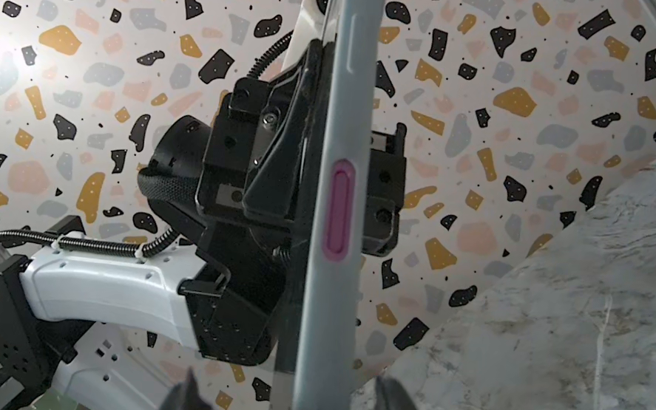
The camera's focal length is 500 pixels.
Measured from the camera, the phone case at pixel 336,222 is 10 cm away.
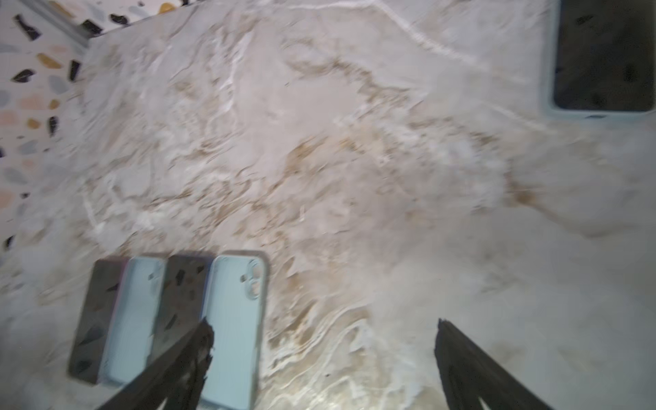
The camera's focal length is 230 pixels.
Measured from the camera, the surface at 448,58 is 26 cm away.
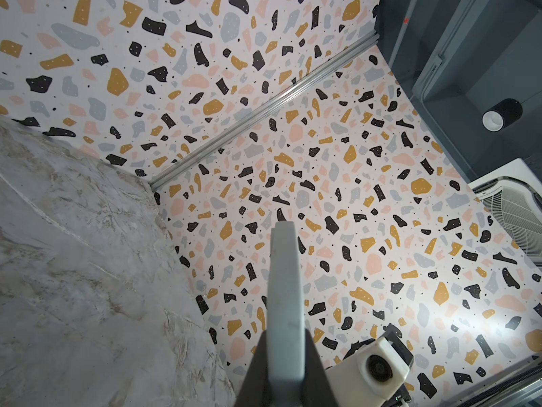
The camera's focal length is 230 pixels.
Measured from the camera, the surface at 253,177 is 83 cm away.
